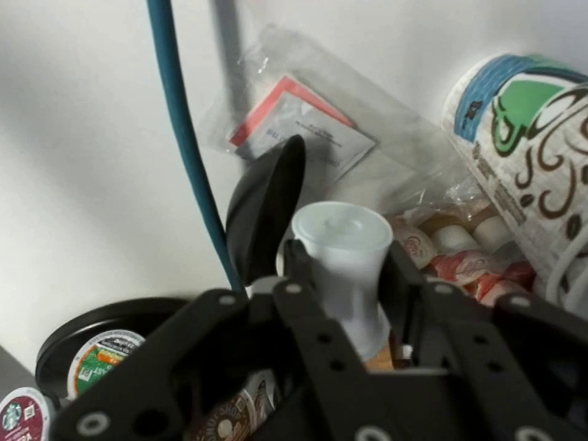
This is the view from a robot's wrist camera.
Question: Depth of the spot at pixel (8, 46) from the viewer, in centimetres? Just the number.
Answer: 17.1

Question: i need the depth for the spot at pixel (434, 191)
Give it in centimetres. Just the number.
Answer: 29.2

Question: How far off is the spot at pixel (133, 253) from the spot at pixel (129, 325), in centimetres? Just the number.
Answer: 5.3

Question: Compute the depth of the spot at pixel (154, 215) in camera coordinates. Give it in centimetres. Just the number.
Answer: 24.9

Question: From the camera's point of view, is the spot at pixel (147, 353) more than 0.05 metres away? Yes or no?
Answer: yes

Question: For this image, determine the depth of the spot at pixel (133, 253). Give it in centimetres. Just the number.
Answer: 26.4

